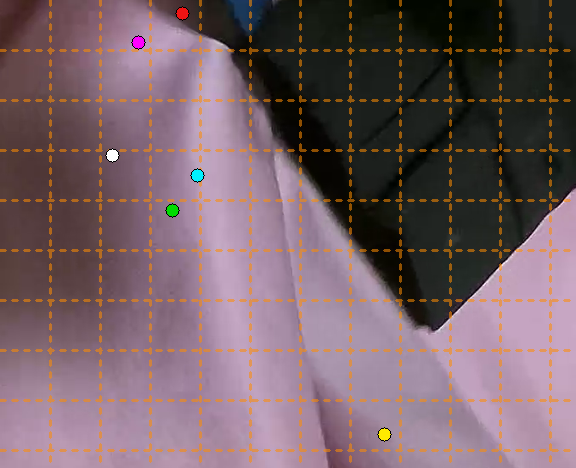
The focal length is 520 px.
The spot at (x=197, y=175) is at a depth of 91mm.
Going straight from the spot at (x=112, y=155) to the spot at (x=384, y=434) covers 73mm.
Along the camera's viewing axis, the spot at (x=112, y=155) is 88mm out.
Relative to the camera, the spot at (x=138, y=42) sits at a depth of 92mm.
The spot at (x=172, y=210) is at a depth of 87mm.
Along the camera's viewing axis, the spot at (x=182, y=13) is 94mm out.
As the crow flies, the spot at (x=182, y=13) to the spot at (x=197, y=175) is 32mm.
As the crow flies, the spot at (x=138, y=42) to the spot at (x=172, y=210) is 33mm.
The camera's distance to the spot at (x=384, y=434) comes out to 98mm.
